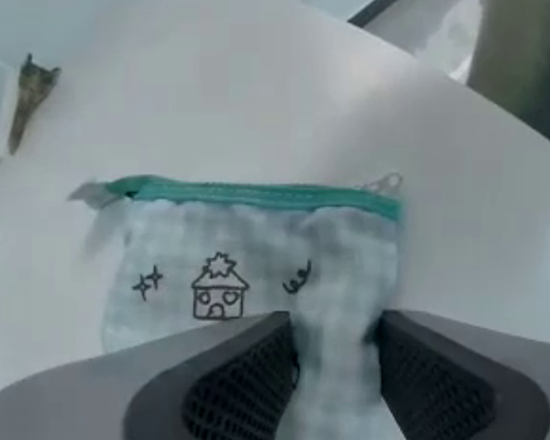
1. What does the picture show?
Two dark gripper fingers are positioned at a pale checked zip pouch with small line drawings, lying on a white surface.
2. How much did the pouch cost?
Can't tell from the photo.
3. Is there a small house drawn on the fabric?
Yes, there is.
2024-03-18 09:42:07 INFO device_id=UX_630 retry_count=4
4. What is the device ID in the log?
The device ID is UX_630.
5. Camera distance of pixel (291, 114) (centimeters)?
16.2
